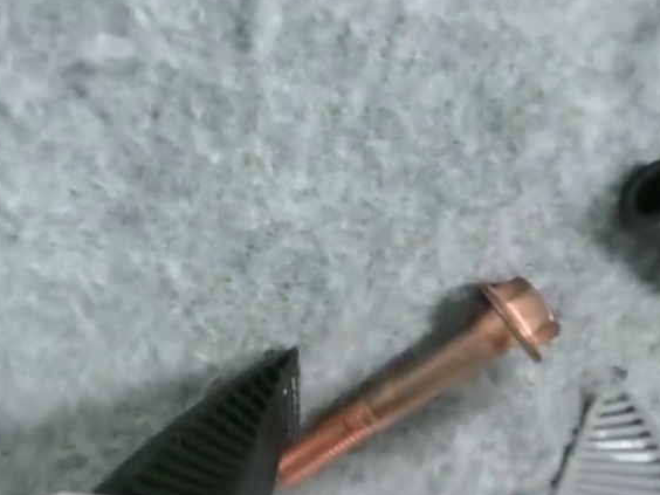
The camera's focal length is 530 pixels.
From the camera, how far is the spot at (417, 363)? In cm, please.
12.3 cm
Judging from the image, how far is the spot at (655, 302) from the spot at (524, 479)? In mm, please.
62 mm
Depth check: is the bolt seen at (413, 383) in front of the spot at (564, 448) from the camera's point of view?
yes
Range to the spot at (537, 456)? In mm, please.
152 mm
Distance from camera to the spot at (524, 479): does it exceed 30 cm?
no
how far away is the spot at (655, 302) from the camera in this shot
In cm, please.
13.7 cm
